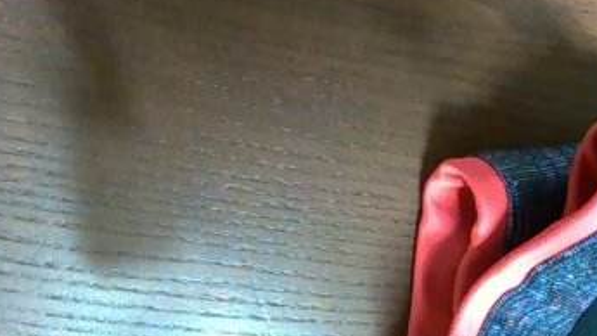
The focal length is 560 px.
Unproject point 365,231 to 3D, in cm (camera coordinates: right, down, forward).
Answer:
(2.0, 1.8, 16.3)

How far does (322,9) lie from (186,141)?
0.05 m

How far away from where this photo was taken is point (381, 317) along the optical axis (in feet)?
0.55

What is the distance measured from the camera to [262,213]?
15.7 centimetres

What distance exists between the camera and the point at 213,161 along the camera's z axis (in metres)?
0.15

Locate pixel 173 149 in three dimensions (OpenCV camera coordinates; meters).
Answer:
(-0.032, -0.005, 0.151)

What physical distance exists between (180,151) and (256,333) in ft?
0.18

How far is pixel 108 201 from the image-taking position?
0.15 meters

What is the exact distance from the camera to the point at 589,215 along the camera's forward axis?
12.0 cm

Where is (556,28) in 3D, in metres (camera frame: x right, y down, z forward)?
(0.077, -0.041, 0.162)

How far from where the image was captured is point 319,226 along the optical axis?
0.16 meters

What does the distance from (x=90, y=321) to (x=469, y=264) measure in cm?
10.2

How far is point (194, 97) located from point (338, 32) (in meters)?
0.04

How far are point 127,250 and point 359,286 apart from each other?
2.59 inches

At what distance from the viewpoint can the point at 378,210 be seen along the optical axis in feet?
0.53

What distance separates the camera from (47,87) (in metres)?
0.14

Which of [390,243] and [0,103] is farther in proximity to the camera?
[390,243]

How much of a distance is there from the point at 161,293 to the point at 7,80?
6.6cm

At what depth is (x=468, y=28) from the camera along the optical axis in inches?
6.22
